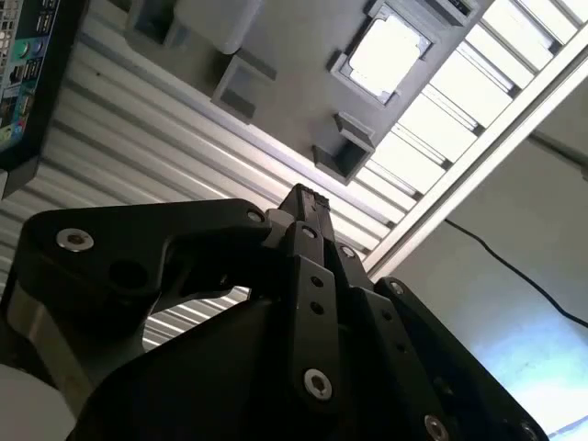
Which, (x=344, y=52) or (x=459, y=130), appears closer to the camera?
(x=344, y=52)

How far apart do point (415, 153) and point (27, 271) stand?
32.0 cm

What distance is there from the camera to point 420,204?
36.1cm

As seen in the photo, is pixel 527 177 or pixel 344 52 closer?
pixel 344 52

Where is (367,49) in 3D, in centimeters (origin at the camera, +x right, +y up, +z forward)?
(5.5, 12.6, 26.7)

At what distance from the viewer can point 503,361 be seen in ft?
5.796

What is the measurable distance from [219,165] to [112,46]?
12.5cm

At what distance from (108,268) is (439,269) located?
1.540 metres

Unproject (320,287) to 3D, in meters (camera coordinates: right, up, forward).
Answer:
(0.007, -0.017, 0.090)

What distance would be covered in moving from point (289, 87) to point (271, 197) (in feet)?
0.347

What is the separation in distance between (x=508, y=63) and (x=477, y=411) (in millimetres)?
304

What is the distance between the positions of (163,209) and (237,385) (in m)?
0.048

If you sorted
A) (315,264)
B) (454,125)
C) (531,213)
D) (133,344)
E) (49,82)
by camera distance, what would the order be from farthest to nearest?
1. (531,213)
2. (454,125)
3. (49,82)
4. (315,264)
5. (133,344)

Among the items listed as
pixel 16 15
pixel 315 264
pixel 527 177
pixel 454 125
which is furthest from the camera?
pixel 527 177

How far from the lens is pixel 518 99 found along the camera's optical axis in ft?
1.014

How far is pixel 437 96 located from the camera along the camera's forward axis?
0.306 meters

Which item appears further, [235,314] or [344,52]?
[344,52]

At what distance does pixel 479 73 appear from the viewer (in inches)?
11.71

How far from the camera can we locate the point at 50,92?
28.0 cm

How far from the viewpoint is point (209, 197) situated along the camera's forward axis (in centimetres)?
35.3

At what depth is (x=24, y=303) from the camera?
7.0 centimetres

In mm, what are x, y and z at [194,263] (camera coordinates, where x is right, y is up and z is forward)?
(-26, -11, 95)

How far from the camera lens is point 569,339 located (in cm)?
170.1
